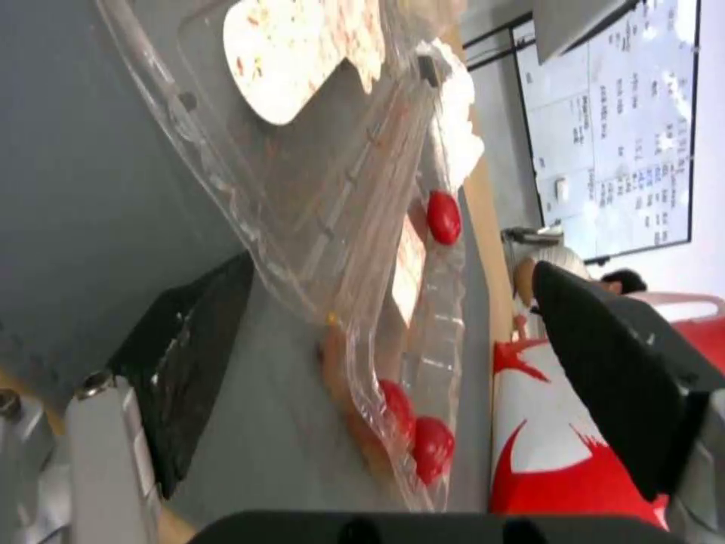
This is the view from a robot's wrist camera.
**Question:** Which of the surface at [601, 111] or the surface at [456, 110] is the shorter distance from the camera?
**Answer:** surface at [456, 110]

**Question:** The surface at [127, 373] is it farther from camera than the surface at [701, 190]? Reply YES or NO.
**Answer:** NO

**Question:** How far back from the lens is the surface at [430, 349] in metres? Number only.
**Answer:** 0.23

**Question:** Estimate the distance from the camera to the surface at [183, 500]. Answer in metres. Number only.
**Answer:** 0.10

